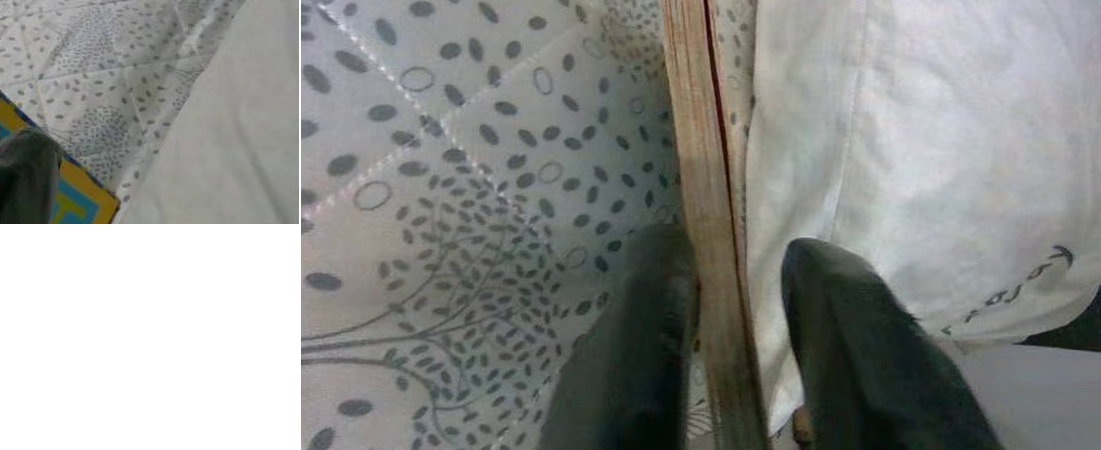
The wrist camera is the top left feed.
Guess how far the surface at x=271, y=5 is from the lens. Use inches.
It's 14.7 in away.
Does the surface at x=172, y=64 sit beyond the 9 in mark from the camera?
Yes
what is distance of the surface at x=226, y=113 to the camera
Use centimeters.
About 30.6 cm from the camera.
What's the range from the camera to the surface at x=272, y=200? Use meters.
Estimated at 0.251 m.
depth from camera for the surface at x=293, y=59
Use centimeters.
31.7 cm, roughly.
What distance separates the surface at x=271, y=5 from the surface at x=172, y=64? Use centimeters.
15.4 cm or so.
